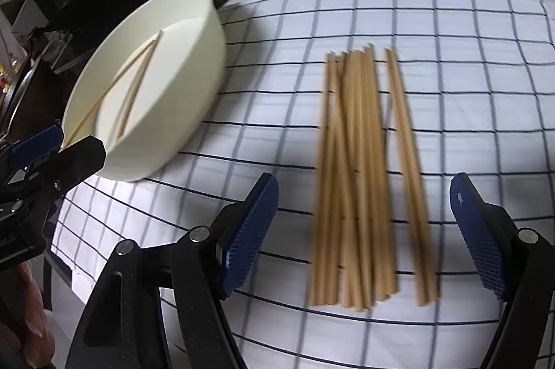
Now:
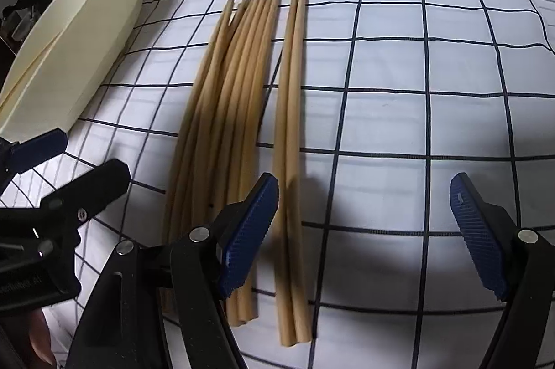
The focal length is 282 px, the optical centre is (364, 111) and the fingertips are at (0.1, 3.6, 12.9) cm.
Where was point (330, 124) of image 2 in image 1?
[436, 155]
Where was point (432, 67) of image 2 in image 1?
[496, 113]
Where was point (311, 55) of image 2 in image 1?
[413, 105]
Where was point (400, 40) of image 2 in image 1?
[473, 93]
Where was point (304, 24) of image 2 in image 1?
[401, 79]
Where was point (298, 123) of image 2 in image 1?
[416, 156]
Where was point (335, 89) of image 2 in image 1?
[435, 131]
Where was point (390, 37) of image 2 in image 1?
[466, 91]
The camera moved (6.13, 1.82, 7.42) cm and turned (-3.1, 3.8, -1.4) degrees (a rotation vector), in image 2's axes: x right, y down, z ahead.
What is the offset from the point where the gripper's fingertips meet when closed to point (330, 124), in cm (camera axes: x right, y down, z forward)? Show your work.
In image 1: (436, 155)
Lens distortion: small
Without the rotation = (436, 155) rotated by (3.1, -3.8, 1.4) degrees = (415, 140)
Disparity in x = 415 - 330 = 85 px
Pixels from centre = 415 - 364 = 51 px
Depth = (focal length * move right - pixels from centre * move ahead) / disparity = (282 * 6.13 - 51 * 7.42) / 85 = (1728.66 - 378.42) / 85 = 1350.24 / 85 = 15.9 cm
Right of the camera = (x - centre x) * depth / focal length = (330 - 364) * 15.9 / 282 = -1.9 cm
Down from the camera = (y - centre y) * depth / focal length = (124 - 111) * 15.9 / 282 = 0.7 cm
Offset = (right, down, depth) - fingertips = (-1.9, 0.7, 15.9) - (0.1, 3.6, 12.9) = (-2.0, -2.9, 3.0) cm
Between the fingers? no
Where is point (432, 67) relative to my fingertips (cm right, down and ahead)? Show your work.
In image 1: (496, 113)
Lens distortion: too large to triangulate
Depth by eye ~ 16.4 cm
Right of the camera ~ 4.1 cm
Down from the camera ~ -2.7 cm
Offset = (right, down, depth) - fingertips = (4.1, -2.7, 16.4) - (0.1, 3.6, 12.9) = (4.0, -6.3, 3.5) cm
Between the fingers? no
